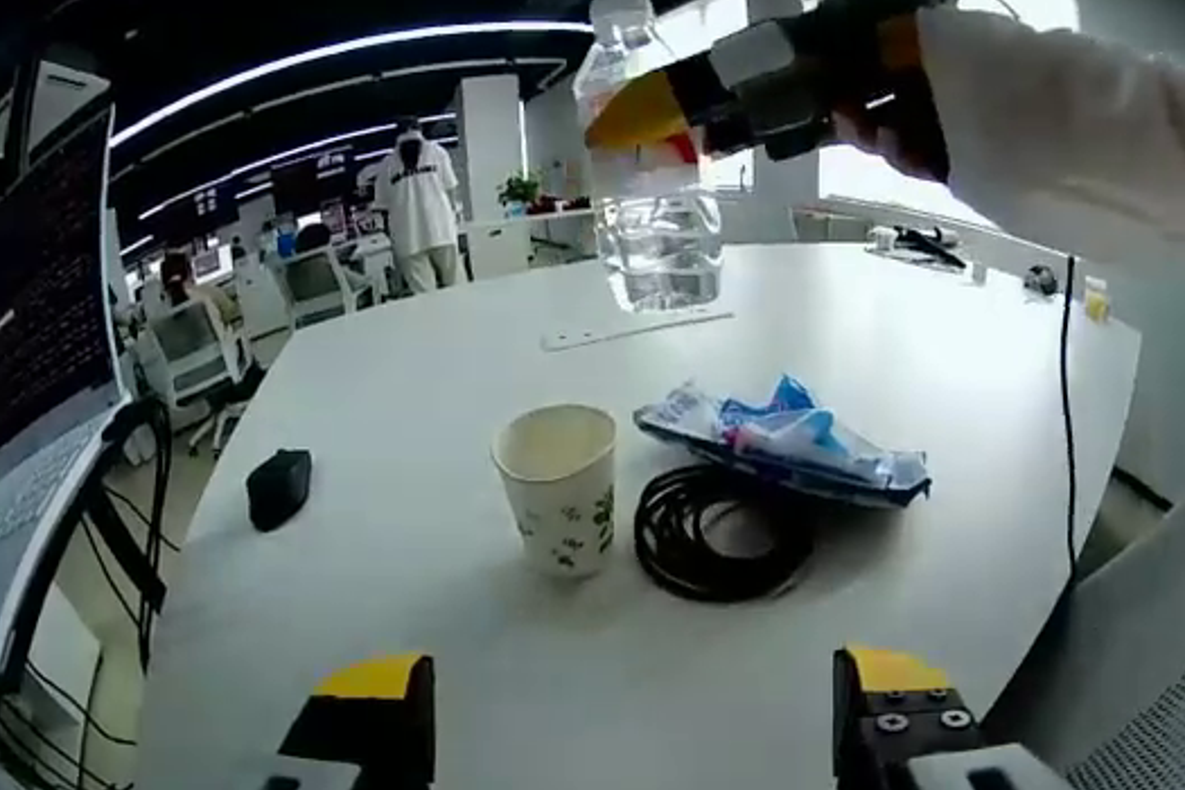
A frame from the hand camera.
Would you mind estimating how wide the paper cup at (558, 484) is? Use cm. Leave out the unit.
5

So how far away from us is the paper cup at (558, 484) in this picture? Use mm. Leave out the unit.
221

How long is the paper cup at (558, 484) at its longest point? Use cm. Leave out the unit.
10

